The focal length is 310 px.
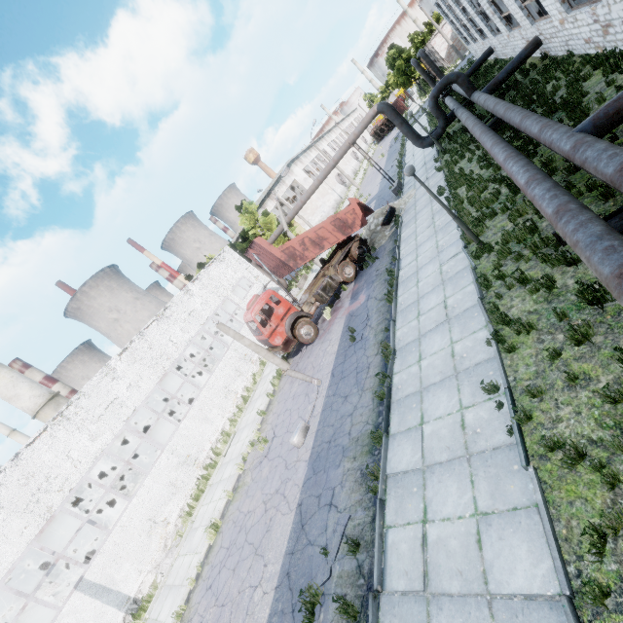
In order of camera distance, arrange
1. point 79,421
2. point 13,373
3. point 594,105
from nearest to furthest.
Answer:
1. point 594,105
2. point 79,421
3. point 13,373

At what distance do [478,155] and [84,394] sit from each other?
74.0 feet

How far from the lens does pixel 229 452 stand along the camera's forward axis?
16750 mm

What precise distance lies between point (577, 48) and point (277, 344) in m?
18.2

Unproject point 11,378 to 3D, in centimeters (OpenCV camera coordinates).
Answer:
(-2818, 626, 2923)

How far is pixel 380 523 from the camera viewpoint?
6.22 m

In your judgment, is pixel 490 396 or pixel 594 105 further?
pixel 594 105

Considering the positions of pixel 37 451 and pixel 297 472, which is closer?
pixel 297 472

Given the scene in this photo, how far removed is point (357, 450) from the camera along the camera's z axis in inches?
328

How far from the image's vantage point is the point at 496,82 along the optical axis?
658 inches

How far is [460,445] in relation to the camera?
5996mm

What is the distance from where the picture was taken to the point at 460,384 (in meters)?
6.94

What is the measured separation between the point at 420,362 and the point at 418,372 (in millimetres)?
325

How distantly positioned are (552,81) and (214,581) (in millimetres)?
21860

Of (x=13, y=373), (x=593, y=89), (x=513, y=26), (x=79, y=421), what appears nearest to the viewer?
(x=593, y=89)

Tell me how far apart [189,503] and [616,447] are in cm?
1807

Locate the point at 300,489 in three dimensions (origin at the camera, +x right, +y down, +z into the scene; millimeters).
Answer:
(-335, 5320, 9328)

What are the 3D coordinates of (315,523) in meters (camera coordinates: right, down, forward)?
(0.11, 5.34, 7.86)

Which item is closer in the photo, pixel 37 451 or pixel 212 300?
pixel 37 451

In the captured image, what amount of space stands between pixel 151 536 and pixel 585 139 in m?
21.2

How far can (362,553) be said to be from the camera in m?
6.22

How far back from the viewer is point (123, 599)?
1305 cm

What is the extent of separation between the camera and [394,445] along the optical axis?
7.31 metres
